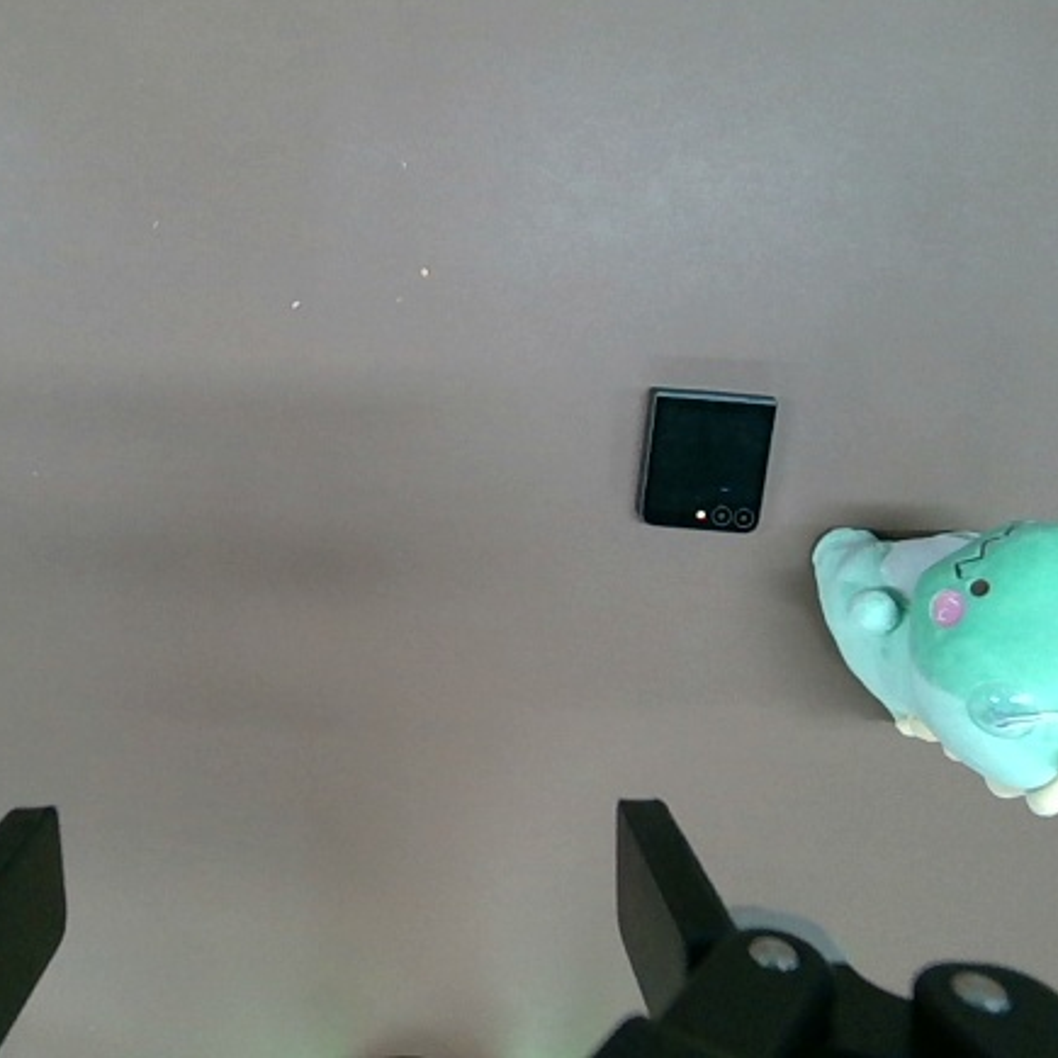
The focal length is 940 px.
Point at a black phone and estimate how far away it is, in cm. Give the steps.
Pixel: (706, 439)
Opposite edges: (699, 527), (714, 392)
Size in pixels = sqrt((714 - 699)**2 + (527 - 392)**2) = 136 px
Real size ~ 8.3 cm
Depth = focal length * real size / size in pixels = 940 * 8.3 / 136 = 57.4 cm
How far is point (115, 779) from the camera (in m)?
0.66
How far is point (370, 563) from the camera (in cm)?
60.7
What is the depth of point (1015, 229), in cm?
53.1
